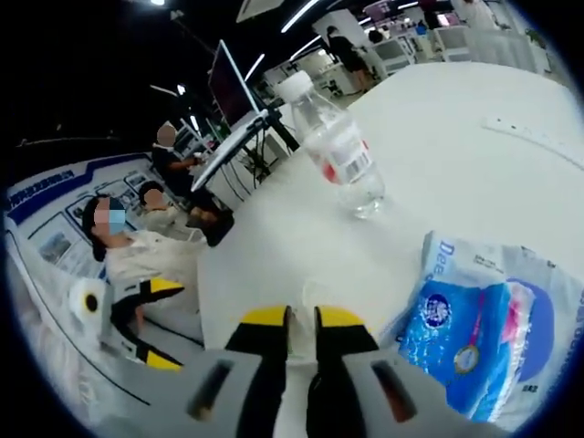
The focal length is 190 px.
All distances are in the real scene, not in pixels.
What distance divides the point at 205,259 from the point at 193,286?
0.26 metres

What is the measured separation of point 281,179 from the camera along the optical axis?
45.4 centimetres

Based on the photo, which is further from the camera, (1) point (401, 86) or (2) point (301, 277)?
(1) point (401, 86)

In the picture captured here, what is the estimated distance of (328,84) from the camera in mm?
3570

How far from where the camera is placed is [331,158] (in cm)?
16.7

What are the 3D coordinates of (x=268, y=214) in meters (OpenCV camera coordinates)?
(-0.064, -0.015, 0.382)

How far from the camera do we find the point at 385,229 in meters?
0.20

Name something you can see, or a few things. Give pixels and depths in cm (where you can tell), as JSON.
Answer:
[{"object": "tissue pack", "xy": [483, 320]}, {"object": "bottle", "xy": [338, 150], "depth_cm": 16.1}, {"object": "flat white strip", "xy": [538, 136]}]

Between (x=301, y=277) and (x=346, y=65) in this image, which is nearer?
(x=301, y=277)

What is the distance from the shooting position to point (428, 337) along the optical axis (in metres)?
0.08

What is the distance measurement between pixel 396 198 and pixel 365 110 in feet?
1.20

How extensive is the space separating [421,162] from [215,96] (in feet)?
2.39

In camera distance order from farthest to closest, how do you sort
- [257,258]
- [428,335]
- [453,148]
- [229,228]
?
[229,228] > [257,258] > [453,148] > [428,335]

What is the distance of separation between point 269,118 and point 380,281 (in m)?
0.45

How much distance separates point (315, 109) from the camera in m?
0.15

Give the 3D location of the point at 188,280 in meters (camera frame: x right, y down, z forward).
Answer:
(-0.421, 0.220, 0.607)

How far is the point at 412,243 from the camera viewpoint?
16.9cm

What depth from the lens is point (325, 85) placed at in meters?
3.67
